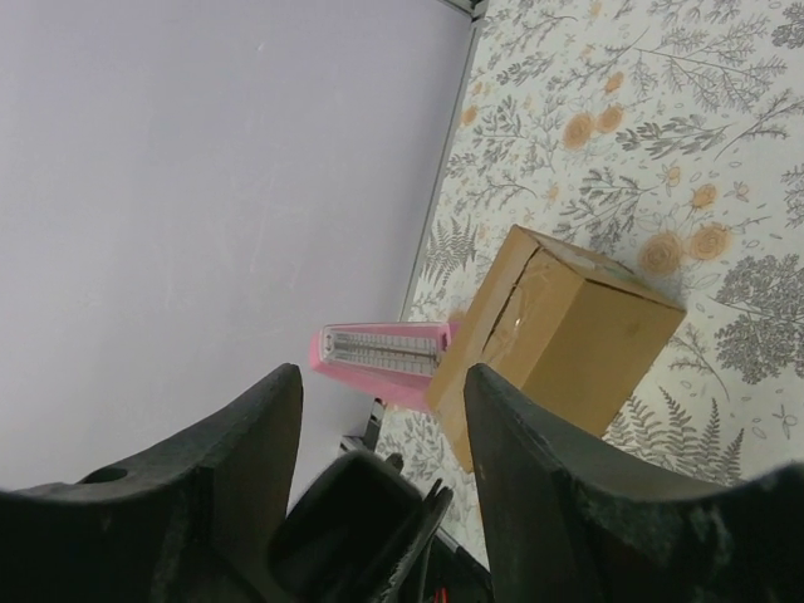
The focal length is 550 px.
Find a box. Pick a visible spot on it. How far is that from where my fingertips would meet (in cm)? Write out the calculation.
Where the fingertips would meet: at (382, 374), depth ≈ 14.9 cm
Box: at (570, 325), depth ≈ 37.9 cm
Forward = object depth − fingertip depth = 37.9 − 14.9 = 23.0 cm
Right of the fingertips ≈ 13.0 cm
Down from the fingertips ≈ -0.5 cm
Total distance = √(forward² + right² + down²) = √(23.0² + 13.0² + (-0.5)²) = 26.4 cm
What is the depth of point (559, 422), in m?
0.099
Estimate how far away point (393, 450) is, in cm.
75.0
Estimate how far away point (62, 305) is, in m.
0.687
